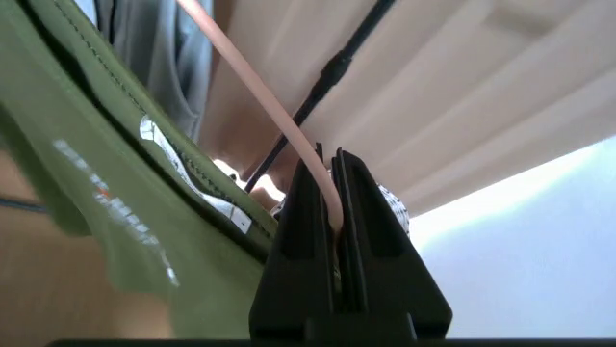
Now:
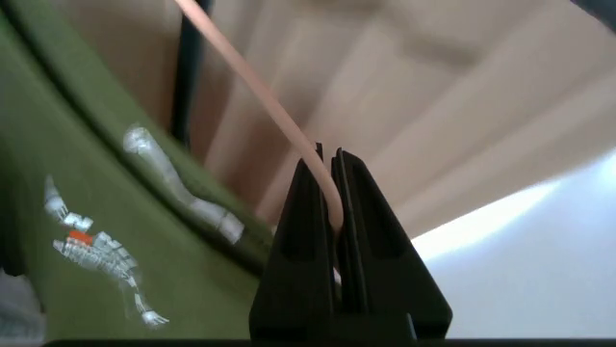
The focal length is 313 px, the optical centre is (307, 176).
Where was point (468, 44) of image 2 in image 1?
[544, 16]
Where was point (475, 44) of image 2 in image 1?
[550, 16]
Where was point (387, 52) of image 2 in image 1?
[480, 17]
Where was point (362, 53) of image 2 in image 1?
[461, 16]
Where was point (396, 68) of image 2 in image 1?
[482, 32]
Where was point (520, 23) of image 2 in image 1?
[591, 0]
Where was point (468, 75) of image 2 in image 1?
[537, 43]
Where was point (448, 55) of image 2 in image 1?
[525, 24]
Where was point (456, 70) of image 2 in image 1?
[528, 38]
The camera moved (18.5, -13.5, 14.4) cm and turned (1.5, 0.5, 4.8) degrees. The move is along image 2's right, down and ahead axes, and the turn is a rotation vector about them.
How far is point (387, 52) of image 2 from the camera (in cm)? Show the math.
Same point in image 1: (480, 17)
Lens distortion: small
With the camera's turn undone = (480, 17) rotated by (-1.5, -0.5, -4.8) degrees = (461, 14)
Disparity in x = 461 - 387 = 74 px
Pixels from centre = 461 - 307 = 154 px
Depth = (focal length × move right - pixels from centre × move ahead) / disparity = (313 × 18.5 - 154 × 14.4) / 74 = (5790.5 - 2217.6) / 74 = 3572.9 / 74 = 48.3 cm
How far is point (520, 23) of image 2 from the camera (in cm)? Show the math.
Same point in image 1: (591, 0)
Lens distortion: small
With the camera's turn undone = (591, 0) rotated by (-1.5, -0.5, -4.8) degrees = (567, -10)
Disparity in x = 567 - 520 = 47 px
Pixels from centre = 567 - 307 = 260 px
Depth = (focal length × move right - pixels from centre × move ahead) / disparity = (313 × 18.5 - 260 × 14.4) / 47 = (5790.5 - 3744) / 47 = 2046.5 / 47 = 43.5 cm
